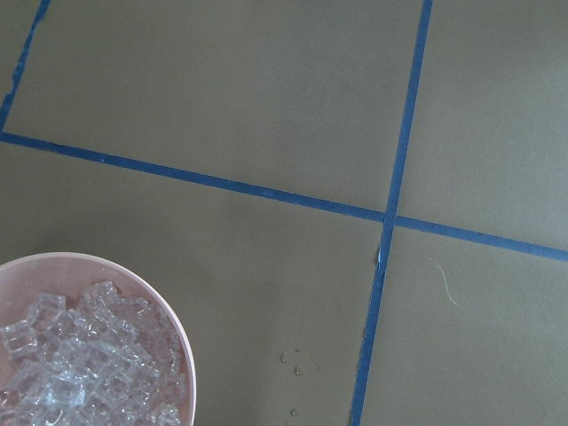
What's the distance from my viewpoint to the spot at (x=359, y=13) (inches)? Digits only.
17

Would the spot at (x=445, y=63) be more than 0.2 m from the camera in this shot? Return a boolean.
true

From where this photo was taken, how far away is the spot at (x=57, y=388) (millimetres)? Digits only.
302

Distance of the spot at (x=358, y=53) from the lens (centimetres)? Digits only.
43

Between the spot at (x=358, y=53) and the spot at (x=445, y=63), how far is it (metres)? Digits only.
0.09

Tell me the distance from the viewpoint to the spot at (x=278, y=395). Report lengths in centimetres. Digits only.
37

